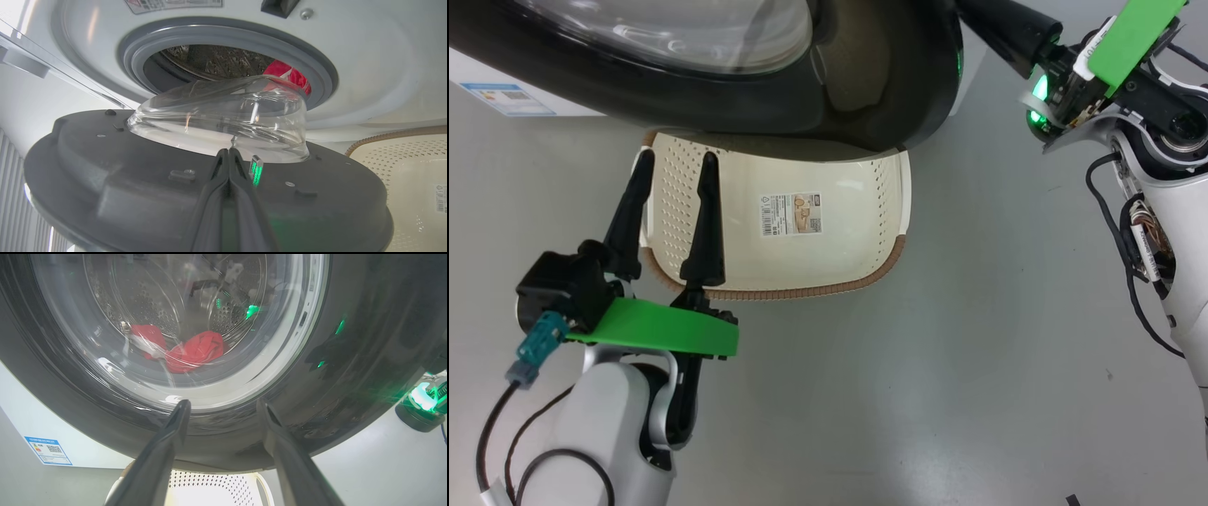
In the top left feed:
For my depth test, please say which of the spot at [181, 12] and the spot at [404, 77] is the farther object. Reply in plain English.

It would be the spot at [404, 77].

For my depth test, please say which of the spot at [235, 20] and the spot at [65, 34] is the farther object. Reply in plain English.

It would be the spot at [65, 34].

How far are the spot at [65, 34] and the spot at [235, 20] from each other? [cm] Reply in plain English.

About 18.6 centimeters.

How much distance separates the camera from the spot at [146, 19]? [cm] Reply in plain English.

14.8 centimeters, roughly.

